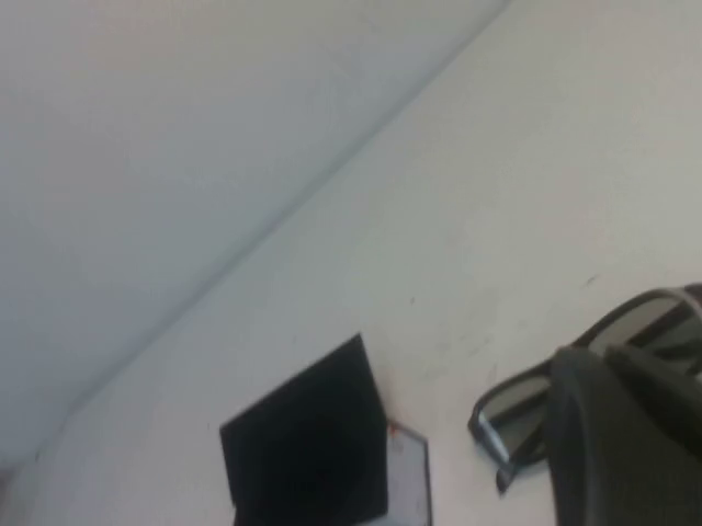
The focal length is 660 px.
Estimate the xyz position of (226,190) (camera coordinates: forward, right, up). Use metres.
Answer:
(0.796, -0.139, 0.097)

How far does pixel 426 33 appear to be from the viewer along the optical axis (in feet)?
2.349

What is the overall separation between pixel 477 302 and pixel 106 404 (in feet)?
2.483

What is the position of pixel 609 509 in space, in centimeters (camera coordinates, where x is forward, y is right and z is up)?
(6.7, 2.7, -2.4)

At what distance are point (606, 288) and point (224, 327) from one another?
21.74 inches

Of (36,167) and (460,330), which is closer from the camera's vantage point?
(460,330)

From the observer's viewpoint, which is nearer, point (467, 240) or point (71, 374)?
point (467, 240)

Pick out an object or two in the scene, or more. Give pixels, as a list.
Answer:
- case (313, 444)
- glasses (527, 411)

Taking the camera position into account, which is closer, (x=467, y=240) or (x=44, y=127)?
(x=467, y=240)

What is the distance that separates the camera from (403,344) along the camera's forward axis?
51.5 cm

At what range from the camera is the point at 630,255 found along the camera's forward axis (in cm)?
38.8

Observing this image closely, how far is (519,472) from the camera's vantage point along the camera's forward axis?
0.359 meters

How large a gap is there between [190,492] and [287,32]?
47.2 cm

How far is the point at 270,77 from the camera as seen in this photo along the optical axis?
708 mm

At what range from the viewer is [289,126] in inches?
29.70

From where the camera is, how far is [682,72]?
44.9 cm

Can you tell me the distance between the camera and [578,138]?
19.51 inches

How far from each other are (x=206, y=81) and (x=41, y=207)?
0.819 ft
